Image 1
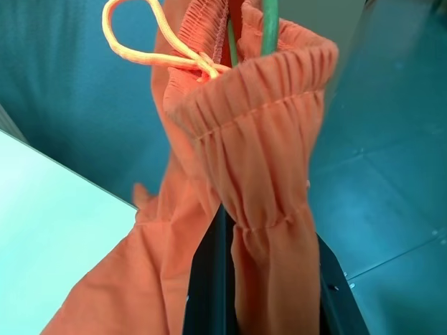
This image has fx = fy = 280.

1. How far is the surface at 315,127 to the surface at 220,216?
roughly 0.032 meters
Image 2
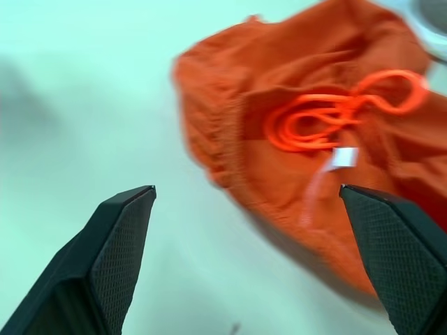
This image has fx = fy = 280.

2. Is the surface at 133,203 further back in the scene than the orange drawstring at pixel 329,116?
nope
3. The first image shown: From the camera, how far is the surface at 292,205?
roughly 0.063 meters
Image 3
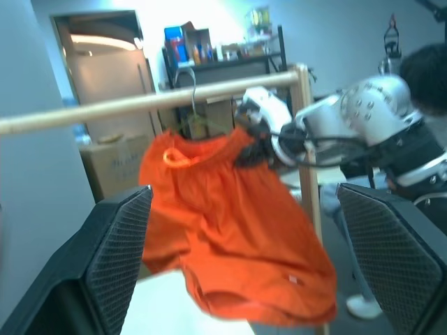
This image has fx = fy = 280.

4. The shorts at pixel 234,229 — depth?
roughly 0.457 meters
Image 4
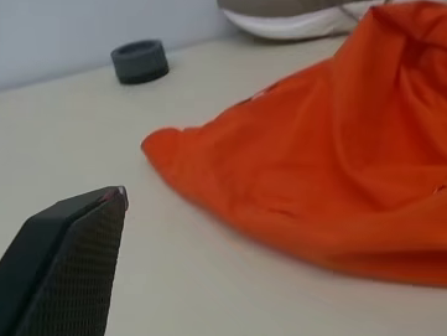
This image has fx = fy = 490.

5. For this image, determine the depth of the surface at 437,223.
roughly 0.223 meters
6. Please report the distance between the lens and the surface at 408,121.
roughly 0.309 meters
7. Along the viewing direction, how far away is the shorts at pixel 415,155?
roughly 0.296 meters
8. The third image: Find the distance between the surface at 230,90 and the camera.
roughly 0.474 meters
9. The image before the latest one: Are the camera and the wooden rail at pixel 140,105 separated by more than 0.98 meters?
nope
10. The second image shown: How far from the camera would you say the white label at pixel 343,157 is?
roughly 0.182 meters
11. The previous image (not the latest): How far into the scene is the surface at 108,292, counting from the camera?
roughly 0.066 meters
